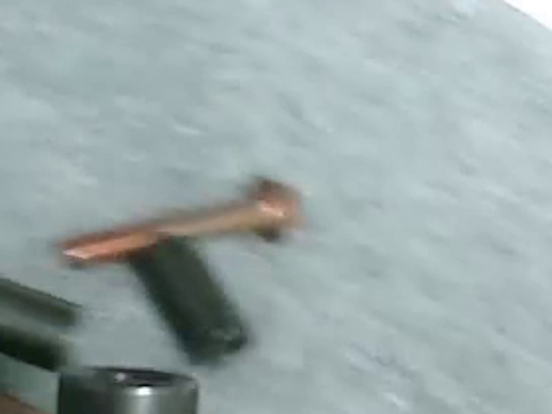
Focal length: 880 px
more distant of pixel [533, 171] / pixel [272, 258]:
Pixel [533, 171].
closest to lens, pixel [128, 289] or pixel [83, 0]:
Pixel [128, 289].
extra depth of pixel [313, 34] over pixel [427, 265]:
70 millimeters.
